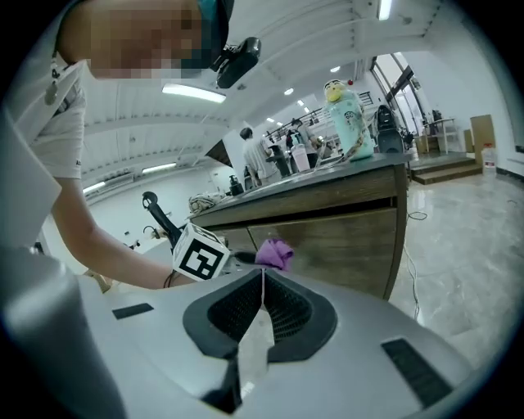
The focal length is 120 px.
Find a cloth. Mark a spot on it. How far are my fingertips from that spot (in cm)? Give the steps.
Where the fingertips would meet: pixel (254, 267), depth ≈ 10.7 cm
Cloth: pixel (275, 254), depth ≈ 23.6 cm
Ahead = object depth − fingertip depth = 23.6 − 10.7 = 12.9 cm
Right of the fingertips ≈ 3.3 cm
Down from the fingertips ≈ 3.6 cm
Total distance = √(ahead² + right² + down²) = √(12.9² + 3.3² + 3.6²) = 13.8 cm
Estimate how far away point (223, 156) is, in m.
4.568
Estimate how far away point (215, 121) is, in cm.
292.3
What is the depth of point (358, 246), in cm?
21.8
